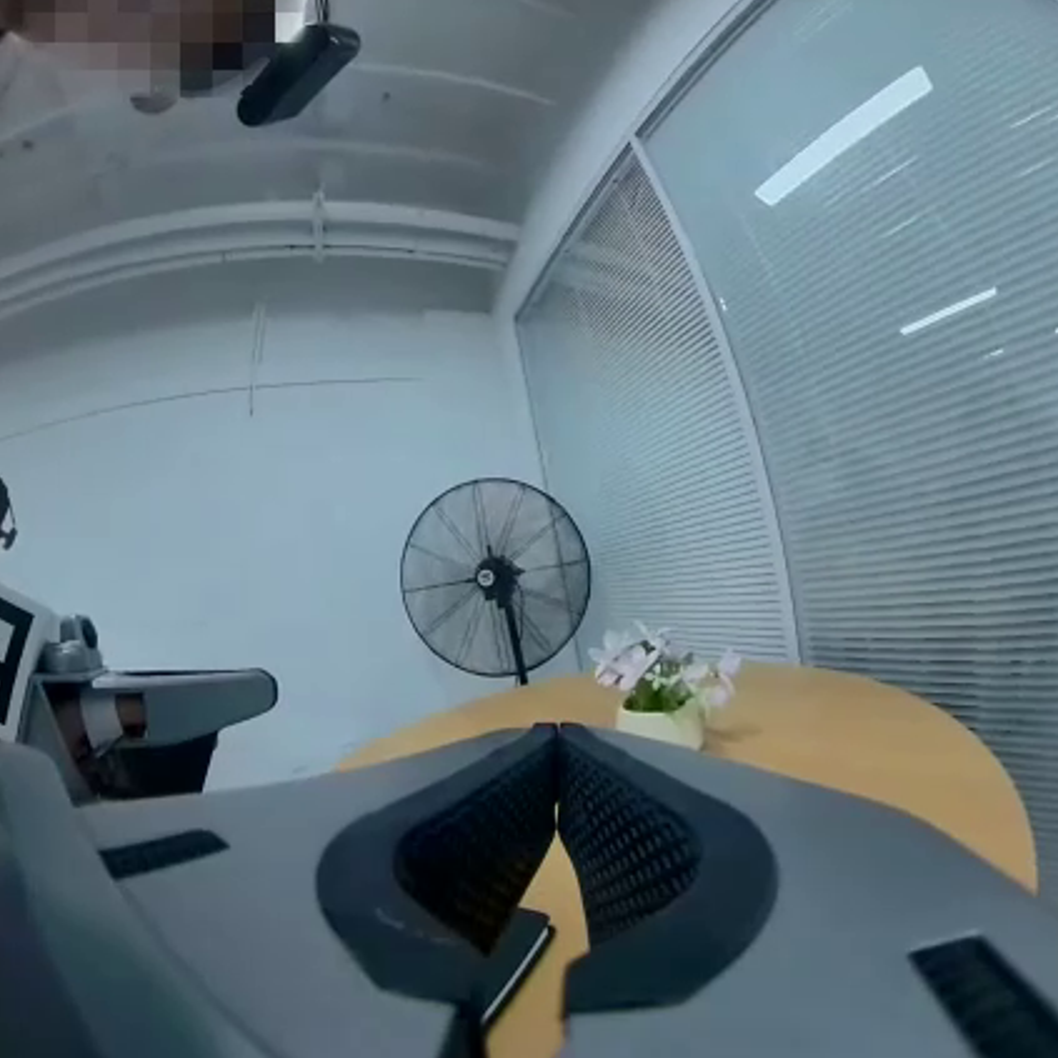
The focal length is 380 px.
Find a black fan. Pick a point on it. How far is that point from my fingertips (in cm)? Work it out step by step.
Where the fingertips would meet: pixel (533, 716), depth ≈ 10.7 cm
Black fan: pixel (496, 561), depth ≈ 147.3 cm
Ahead = object depth - fingertip depth = 147.3 - 10.7 = 136.6 cm
Right of the fingertips ≈ -23.1 cm
Down from the fingertips ≈ 3.9 cm
Total distance = √(ahead² + right² + down²) = √(136.6² + (-23.1)² + 3.9²) = 138.6 cm
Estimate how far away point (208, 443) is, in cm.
139.4
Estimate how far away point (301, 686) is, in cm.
141.2
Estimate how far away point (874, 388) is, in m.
0.57
